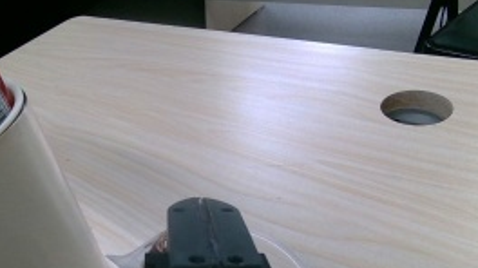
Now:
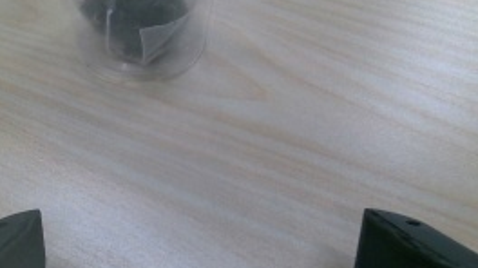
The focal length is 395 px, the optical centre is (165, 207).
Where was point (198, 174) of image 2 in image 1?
out of view
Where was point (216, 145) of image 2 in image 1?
out of view
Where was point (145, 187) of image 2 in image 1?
out of view
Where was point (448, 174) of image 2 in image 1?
out of view
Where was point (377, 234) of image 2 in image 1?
on the gripper
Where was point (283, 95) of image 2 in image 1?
out of view
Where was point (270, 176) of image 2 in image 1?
out of view
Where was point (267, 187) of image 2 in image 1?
out of view
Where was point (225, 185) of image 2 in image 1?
out of view
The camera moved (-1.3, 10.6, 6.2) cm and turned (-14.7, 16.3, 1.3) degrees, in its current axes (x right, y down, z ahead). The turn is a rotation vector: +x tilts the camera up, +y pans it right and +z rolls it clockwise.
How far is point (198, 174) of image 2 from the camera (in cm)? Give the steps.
Same point in image 1: out of view, so can't triangulate
Depth by eye ≈ 12.8 cm
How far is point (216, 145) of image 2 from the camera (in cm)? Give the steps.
Same point in image 1: out of view, so can't triangulate
Depth by eye ≈ 13.3 cm
